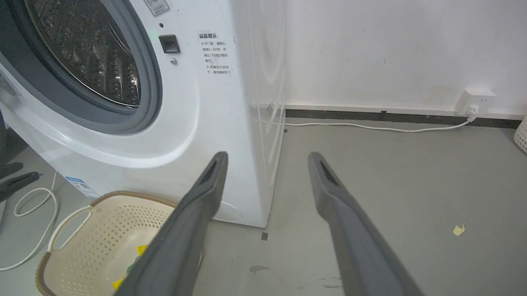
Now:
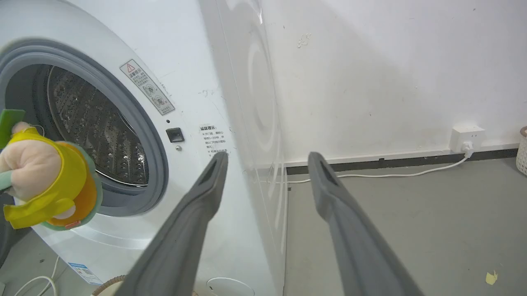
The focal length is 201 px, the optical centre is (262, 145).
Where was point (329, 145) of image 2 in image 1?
[332, 90]
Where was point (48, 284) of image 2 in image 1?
[49, 195]
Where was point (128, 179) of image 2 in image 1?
[121, 99]
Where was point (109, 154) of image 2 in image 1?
[100, 72]
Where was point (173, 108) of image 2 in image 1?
[167, 8]
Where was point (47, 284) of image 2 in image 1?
[47, 195]
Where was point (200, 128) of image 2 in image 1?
[199, 35]
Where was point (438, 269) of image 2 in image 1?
[411, 217]
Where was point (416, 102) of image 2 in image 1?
[437, 54]
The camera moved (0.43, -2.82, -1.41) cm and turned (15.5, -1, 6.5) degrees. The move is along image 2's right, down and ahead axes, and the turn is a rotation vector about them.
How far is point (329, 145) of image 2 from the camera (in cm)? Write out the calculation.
Match in image 1: (332, 90)
Lens distortion: small
Corrected for the turn = (332, 90) rotated by (-15.5, 1, -6.5) degrees = (330, 138)
Parallax in y = 138 - 145 = -7 px, too small to triangulate
Depth by eye: about 83.5 cm
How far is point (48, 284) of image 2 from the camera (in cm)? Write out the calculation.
Match in image 1: (49, 195)
Lens distortion: too large to triangulate
Depth by eye: about 65.7 cm
